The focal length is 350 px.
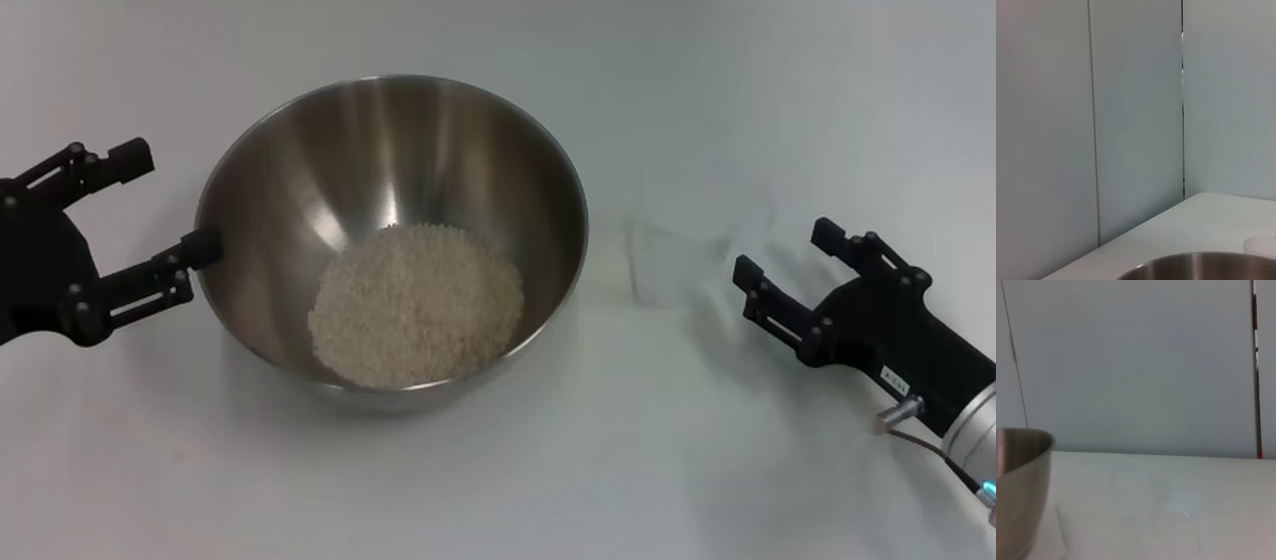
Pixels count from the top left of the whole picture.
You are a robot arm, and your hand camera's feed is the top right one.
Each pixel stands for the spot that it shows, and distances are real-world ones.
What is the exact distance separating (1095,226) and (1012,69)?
31.0 cm

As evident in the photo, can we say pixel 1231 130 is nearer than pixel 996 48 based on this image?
No

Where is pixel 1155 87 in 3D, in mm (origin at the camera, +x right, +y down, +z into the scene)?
(44, -119, 803)

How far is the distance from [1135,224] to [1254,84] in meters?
0.427

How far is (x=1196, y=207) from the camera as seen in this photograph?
822mm

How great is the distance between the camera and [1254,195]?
88.4 centimetres

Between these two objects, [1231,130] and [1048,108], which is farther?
[1231,130]

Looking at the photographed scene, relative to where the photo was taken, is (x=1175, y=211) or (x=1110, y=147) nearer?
(x=1110, y=147)

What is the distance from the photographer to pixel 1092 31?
0.603m

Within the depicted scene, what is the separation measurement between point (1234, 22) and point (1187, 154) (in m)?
0.348

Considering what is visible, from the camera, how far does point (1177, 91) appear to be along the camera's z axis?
2.983 ft

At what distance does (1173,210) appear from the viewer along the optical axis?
2.652ft

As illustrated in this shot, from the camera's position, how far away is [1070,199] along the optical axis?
1.880 ft

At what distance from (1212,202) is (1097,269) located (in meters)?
0.402

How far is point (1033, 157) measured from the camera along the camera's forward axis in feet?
1.655

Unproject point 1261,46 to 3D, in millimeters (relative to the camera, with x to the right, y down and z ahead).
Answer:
(287, -213, 827)

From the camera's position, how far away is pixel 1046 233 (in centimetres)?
53.4
